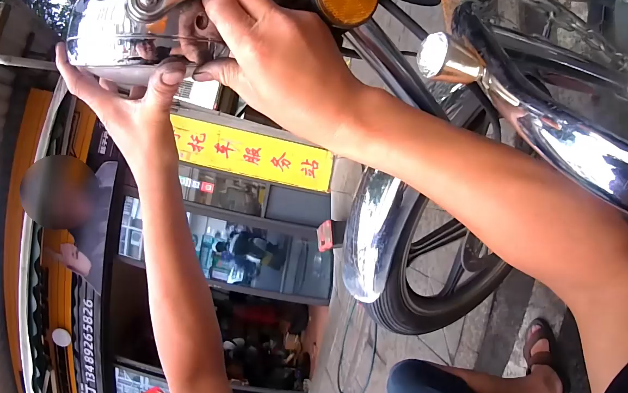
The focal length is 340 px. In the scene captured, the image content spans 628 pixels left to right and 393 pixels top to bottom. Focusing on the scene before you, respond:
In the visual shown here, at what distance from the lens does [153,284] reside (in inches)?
12.25

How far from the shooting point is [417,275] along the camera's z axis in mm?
1424

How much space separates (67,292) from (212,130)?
1.963 m

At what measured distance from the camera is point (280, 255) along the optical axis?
443.8 cm

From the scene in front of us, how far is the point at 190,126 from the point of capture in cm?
262.6

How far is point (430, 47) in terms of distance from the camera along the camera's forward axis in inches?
5.88

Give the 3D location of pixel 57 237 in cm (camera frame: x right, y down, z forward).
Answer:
(-217.0, 43.2, 222.1)

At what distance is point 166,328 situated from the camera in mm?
314

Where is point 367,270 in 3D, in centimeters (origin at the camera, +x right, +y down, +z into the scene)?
(8.2, 11.6, 50.8)

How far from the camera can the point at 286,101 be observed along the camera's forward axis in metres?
0.218

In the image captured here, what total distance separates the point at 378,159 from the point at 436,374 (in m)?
0.508

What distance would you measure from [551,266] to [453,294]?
1.866ft

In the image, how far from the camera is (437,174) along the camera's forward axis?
21.2 centimetres

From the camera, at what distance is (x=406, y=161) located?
21.8 cm

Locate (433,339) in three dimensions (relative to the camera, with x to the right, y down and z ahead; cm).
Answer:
(48.4, 60.5, 123.9)
